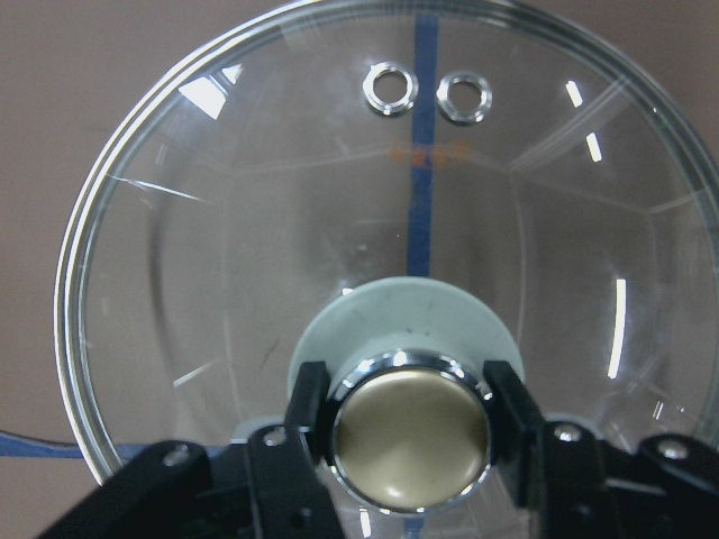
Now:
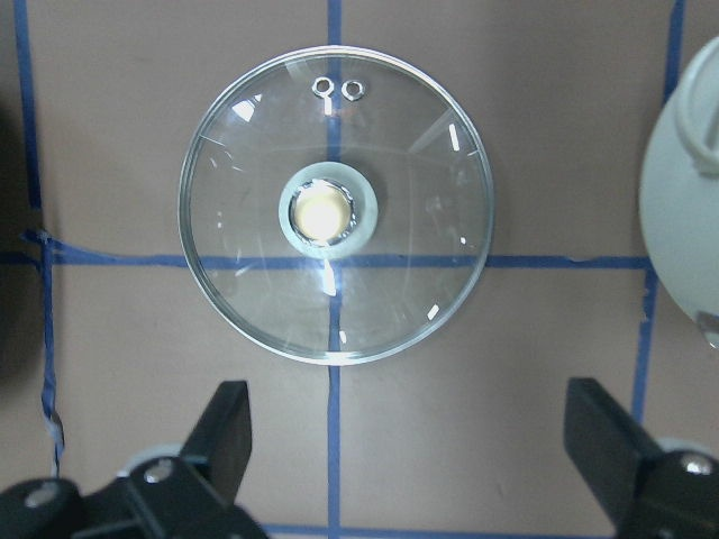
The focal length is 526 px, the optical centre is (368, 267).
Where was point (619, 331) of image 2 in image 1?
out of view
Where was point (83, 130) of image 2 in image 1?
[9, 245]
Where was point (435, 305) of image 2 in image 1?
hidden
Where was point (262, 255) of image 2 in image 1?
hidden
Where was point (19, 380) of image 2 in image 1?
out of view
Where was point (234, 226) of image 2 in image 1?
[254, 396]
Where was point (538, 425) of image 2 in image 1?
out of view
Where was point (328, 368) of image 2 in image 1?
out of view
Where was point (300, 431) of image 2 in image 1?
out of view
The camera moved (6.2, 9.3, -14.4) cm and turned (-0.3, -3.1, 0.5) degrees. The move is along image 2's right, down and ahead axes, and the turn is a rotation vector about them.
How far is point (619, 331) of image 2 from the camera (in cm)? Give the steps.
In image 1: out of view, so can't triangulate
Estimated depth ≈ 40.1 cm
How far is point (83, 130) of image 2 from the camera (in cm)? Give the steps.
In image 1: (9, 245)
Lens distortion: small
With the camera's turn undone = (9, 245) rotated by (0.3, 3.1, -0.5) degrees = (49, 246)
Disparity in y = 246 - 130 = 116 px
Pixels from centre = 246 - 267 = -21 px
Depth = (focal length * move down - pixels from centre * move ahead) / disparity = (526 * 9.3 - (-21) * (-14.4)) / 116 = (4891.8 - 302.4) / 116 = 4589.4 / 116 = 39.6 cm
